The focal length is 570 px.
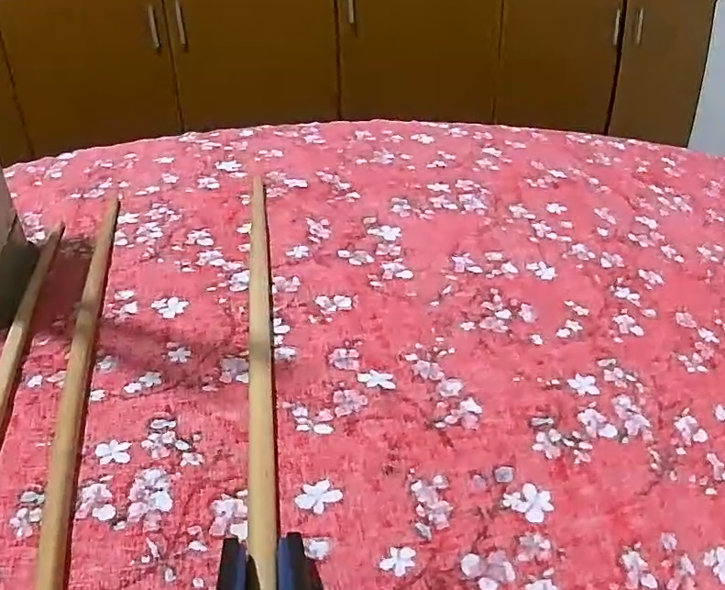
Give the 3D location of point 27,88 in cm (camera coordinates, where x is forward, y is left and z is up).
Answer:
(109.4, 73.5, 52.4)

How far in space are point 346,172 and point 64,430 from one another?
0.609ft

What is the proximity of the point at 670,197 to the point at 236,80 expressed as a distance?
113.9 cm

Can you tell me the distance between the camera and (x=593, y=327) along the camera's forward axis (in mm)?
197

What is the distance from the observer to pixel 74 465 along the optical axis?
0.135 m

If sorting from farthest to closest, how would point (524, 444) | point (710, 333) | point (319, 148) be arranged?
point (319, 148) > point (710, 333) > point (524, 444)

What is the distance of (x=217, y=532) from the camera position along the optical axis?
0.408ft

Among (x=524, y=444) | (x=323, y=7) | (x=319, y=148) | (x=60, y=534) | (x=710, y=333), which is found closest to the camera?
(x=60, y=534)

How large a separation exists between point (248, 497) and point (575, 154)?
0.951ft

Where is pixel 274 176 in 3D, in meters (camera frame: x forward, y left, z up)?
(0.273, 0.041, 0.059)

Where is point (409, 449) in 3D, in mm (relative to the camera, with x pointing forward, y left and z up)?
(148, -13, -41)

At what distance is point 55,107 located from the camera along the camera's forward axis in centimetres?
114.7

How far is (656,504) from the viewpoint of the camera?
13.7 centimetres

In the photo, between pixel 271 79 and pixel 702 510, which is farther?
pixel 271 79

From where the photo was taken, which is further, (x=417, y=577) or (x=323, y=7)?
(x=323, y=7)

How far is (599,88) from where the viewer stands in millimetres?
1446

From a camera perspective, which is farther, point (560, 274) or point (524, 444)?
point (560, 274)

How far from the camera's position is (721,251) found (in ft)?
0.851

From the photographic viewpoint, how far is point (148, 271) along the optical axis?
0.687 feet

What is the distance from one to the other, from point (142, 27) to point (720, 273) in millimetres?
1225

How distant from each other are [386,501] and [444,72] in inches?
54.30

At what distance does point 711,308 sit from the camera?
0.216 metres

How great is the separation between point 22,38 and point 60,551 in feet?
4.283
